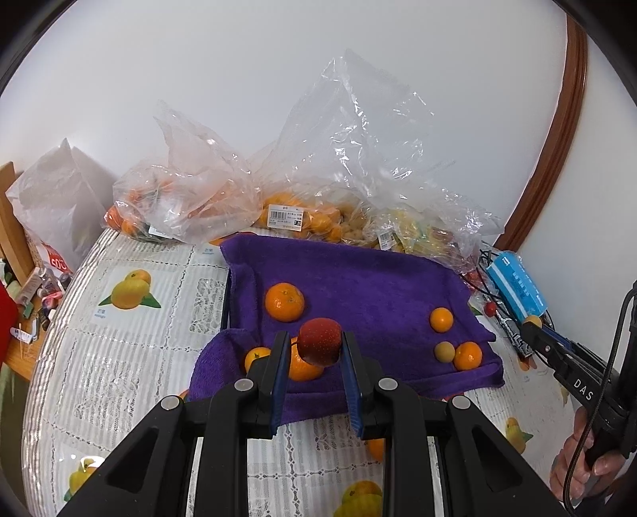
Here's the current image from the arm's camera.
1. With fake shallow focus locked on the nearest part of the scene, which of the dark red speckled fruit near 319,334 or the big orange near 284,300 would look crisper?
The dark red speckled fruit
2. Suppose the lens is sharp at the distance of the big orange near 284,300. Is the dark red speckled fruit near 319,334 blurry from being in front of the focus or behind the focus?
In front of the focus
